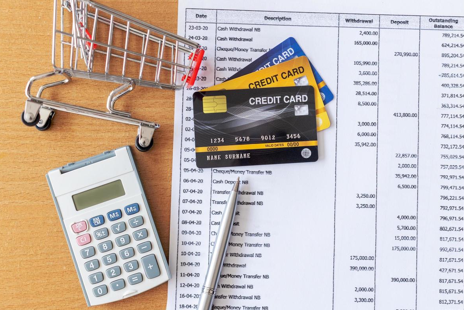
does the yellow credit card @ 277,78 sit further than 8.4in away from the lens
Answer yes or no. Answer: yes
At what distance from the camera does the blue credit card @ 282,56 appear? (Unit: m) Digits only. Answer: 0.358
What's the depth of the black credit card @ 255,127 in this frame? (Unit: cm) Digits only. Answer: 35.5
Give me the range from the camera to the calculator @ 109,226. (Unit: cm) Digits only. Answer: 34.4
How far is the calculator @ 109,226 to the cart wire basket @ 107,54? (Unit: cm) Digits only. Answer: 11.9
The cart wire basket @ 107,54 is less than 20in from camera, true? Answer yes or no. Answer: yes
